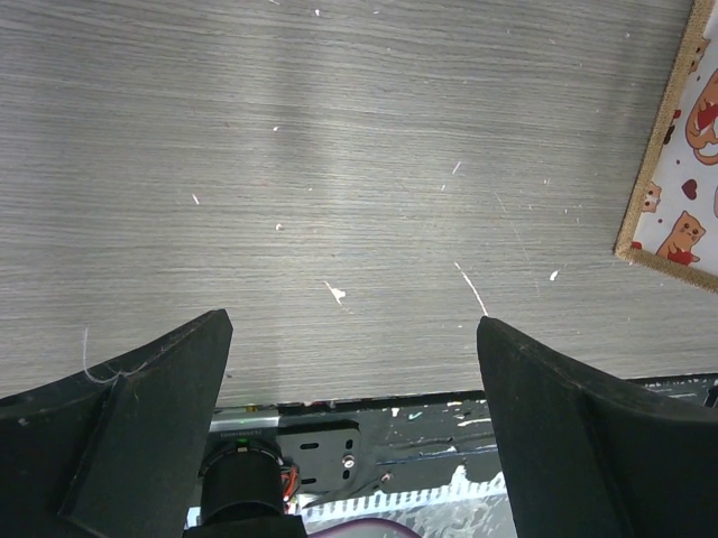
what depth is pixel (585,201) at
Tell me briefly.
Along the camera's viewing axis, pixel (585,201) is 35.7 cm out.
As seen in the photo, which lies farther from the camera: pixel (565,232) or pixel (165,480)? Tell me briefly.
Comparing pixel (165,480) and pixel (565,232), the more distant object is pixel (565,232).
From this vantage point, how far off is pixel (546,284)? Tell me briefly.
From the viewpoint of this photo, pixel (546,284) is 38.0 cm away.
